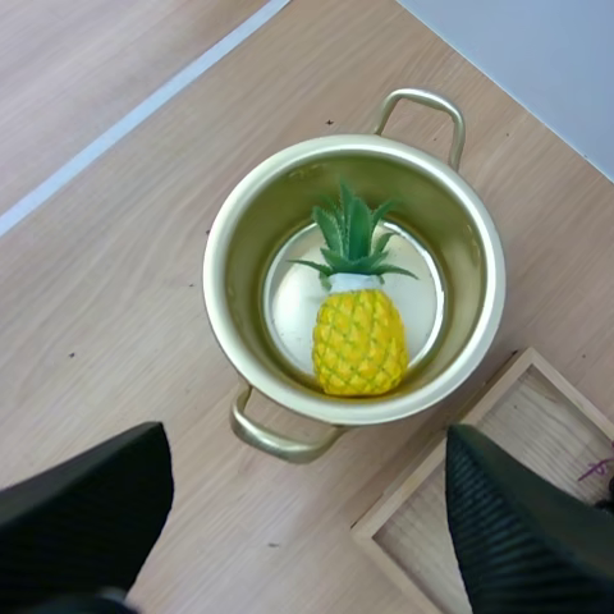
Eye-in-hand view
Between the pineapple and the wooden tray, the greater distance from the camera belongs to the wooden tray.
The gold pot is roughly 163 mm across.
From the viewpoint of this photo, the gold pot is 326 mm away.
